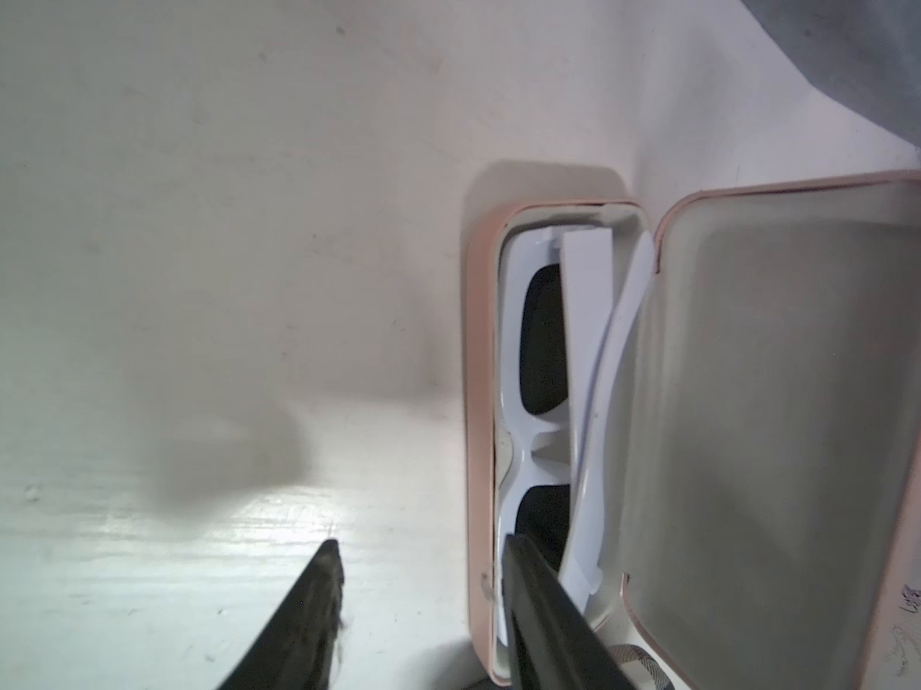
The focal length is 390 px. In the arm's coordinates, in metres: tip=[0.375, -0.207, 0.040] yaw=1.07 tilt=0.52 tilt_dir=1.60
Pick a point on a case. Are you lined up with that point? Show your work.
Case: at (477, 414)
Going straight down, the gripper lands at: (384, 486)
Gap right in the picture: about 0.030 m
Gap up in the picture: about 0.019 m
Picture right, in the arm's axes = (cos(yaw), sin(yaw)) = (cos(1.07), sin(1.07)) = (0.480, 0.877)
Picture up, in the arm's axes = (-sin(yaw), cos(yaw)) = (-0.877, 0.480)
Move = gap right * picture right + gap up * picture up = 0.030 * (0.480, 0.877) + 0.019 * (-0.877, 0.480) = (-0.002, 0.035) m
Goal = tip + move = (0.375, -0.207) + (-0.002, 0.035) = (0.373, -0.172) m
Distance to move = sqrt((-0.002)^2 + 0.035^2) = 0.035 m
Lined up (within 0.02 m)? 0.035 >= 0.02, so no
